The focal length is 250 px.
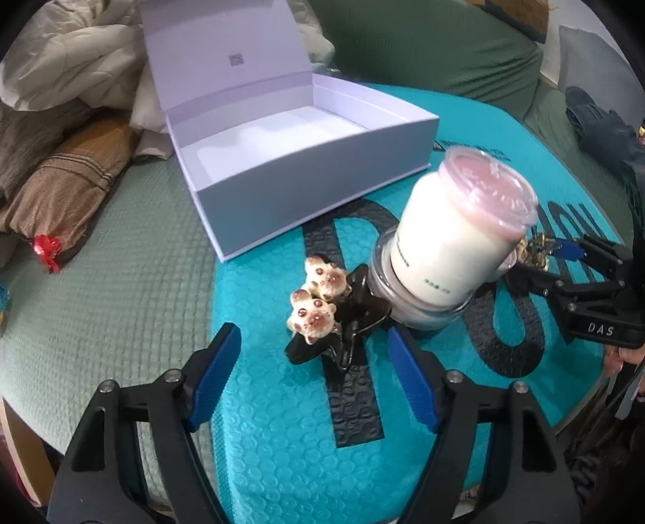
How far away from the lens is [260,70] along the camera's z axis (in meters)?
0.26

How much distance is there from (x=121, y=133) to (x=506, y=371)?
1.551 feet

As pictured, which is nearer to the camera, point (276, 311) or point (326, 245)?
point (276, 311)

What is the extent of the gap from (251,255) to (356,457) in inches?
5.41

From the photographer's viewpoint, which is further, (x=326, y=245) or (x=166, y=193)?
(x=166, y=193)

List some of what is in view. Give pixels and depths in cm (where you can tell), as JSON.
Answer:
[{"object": "pink lid", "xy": [489, 183], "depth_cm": 7.9}, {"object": "teal bubble mat", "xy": [282, 443], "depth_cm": 9.5}, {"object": "open white box", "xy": [290, 161], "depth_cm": 13.6}, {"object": "brown cushion", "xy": [69, 190]}]

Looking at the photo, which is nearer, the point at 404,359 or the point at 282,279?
the point at 404,359

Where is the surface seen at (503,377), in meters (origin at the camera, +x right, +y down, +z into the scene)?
(0.118, 0.074, 0.108)

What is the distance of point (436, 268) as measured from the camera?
0.298 ft

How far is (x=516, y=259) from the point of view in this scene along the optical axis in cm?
14.0

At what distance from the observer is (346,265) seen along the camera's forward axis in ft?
0.52

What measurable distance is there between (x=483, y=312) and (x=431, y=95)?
515mm

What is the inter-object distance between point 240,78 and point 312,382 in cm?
34.1

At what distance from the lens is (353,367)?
4.72 inches

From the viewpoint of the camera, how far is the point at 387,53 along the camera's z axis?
413 mm

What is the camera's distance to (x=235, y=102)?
0.27m

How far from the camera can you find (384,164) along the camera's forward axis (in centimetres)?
18.6

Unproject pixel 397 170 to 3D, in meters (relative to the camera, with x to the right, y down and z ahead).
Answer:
(0.073, -0.078, 0.202)
